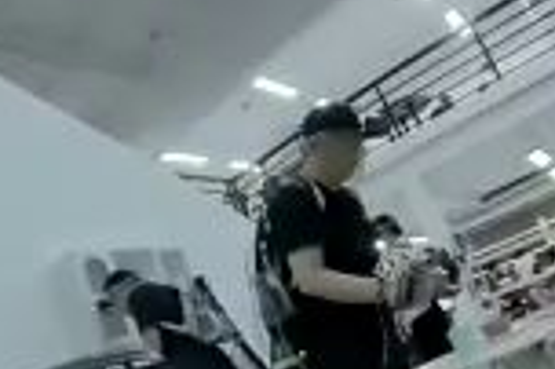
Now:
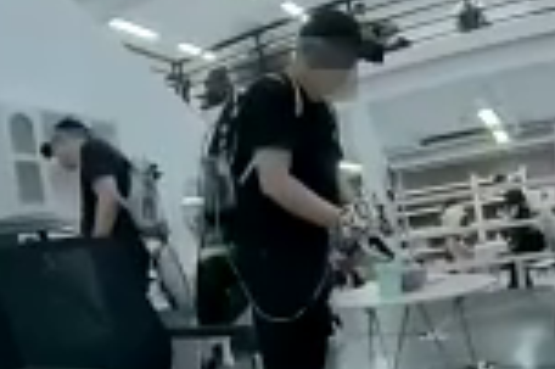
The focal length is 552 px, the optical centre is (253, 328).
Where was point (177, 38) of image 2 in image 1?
[226, 158]
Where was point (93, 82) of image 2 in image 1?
[159, 215]
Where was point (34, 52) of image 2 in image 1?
[98, 199]
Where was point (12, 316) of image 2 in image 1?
out of view
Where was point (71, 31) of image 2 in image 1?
[129, 173]
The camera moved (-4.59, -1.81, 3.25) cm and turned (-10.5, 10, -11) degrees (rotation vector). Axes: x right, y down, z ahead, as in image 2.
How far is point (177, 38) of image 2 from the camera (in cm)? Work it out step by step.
Same point in image 1: (226, 158)
Lens distortion: too large to triangulate
Estimated depth ≈ 824.3 cm
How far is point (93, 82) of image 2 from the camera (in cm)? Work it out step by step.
Same point in image 1: (159, 215)
Lens distortion: too large to triangulate
Estimated depth ≈ 365.2 cm
